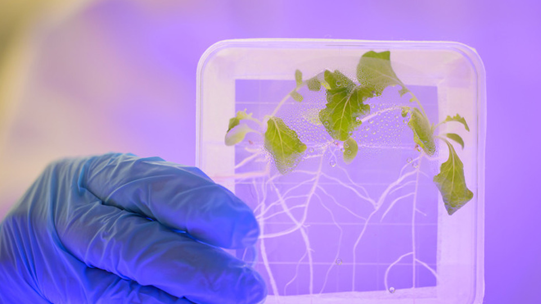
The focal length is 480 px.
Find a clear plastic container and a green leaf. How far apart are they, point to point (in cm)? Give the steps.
Clear plastic container: at (352, 178), depth ≈ 16.6 cm
Green leaf: at (452, 182), depth ≈ 16.6 cm
Gap in the image plane ≈ 3.5 cm
Depth gap = 16.6 - 16.6 = 0.0 cm
Distance = √(gap in the image plane² + depth gap²) = √(3.5² + 0.0²) = 3.5 cm
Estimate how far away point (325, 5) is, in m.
0.18
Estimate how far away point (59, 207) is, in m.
0.17
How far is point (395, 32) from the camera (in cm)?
17.8
